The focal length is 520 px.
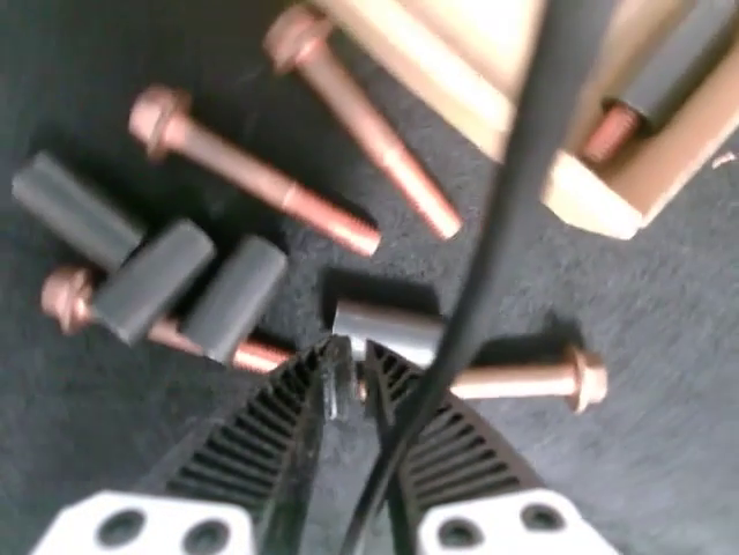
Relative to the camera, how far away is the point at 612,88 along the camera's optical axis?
0.143 meters

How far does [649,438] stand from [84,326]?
187 millimetres

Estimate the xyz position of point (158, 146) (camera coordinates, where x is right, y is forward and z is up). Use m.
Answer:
(-0.062, 0.144, 0.036)

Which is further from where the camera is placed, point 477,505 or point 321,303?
point 321,303

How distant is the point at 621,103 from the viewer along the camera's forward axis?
0.139m

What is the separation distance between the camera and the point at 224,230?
0.159 meters

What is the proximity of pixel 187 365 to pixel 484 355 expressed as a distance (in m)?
0.096

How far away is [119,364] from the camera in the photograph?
0.168m

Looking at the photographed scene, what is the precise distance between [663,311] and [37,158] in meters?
0.191

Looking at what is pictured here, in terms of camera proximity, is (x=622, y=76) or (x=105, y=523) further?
(x=622, y=76)

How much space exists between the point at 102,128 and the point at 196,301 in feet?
0.187

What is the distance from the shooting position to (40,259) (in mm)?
160

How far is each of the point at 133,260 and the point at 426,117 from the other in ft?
0.306

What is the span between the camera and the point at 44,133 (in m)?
0.152

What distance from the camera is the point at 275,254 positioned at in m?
0.150

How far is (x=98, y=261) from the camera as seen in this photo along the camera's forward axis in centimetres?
14.8

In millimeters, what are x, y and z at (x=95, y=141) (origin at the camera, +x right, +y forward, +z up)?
(-84, 153, 40)

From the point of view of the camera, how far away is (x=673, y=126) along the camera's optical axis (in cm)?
13.2

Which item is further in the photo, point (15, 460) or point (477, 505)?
point (15, 460)

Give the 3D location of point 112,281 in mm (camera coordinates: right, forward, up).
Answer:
(-76, 146, -1)

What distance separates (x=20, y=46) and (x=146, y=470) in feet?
0.445
